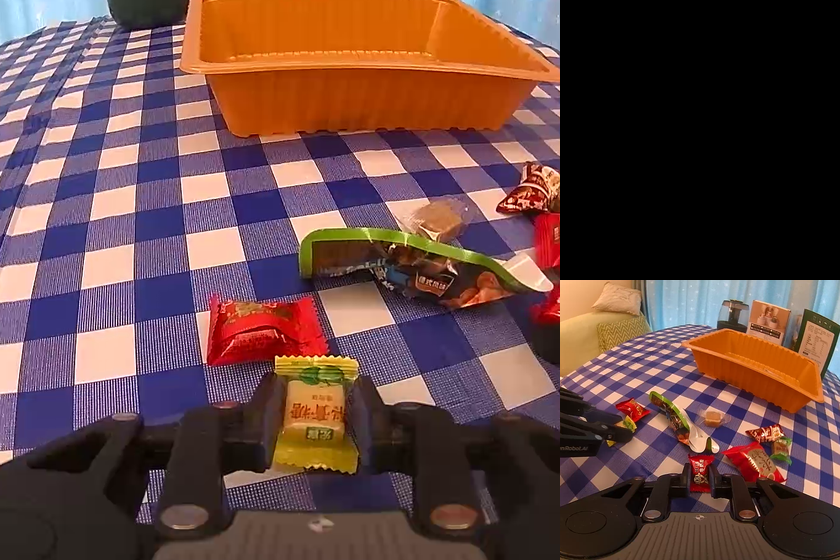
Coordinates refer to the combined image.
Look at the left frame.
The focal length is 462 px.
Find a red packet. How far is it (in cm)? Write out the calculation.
Location: (261, 329)
Opposite edges: (208, 330), (322, 330)
Size in the image = 322 - 208 = 114 px
True size: about 4.5 cm
Depth = focal length * true size / size in the image = 462 * 4.5 / 114 = 18.2 cm
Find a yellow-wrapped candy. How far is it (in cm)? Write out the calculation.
Location: (313, 411)
Opposite edges: (315, 469), (317, 356)
Size in the image = sqrt((317 - 315)^2 + (469 - 356)^2) = 113 px
True size: about 3.8 cm
Depth = focal length * true size / size in the image = 462 * 3.8 / 113 = 15.5 cm
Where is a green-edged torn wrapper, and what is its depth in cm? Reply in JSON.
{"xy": [413, 269], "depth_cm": 19.5}
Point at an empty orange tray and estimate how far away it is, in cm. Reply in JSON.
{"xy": [363, 63], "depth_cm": 25.9}
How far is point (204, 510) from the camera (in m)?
0.06
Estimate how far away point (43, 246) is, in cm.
22.6
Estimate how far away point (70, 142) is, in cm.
30.3
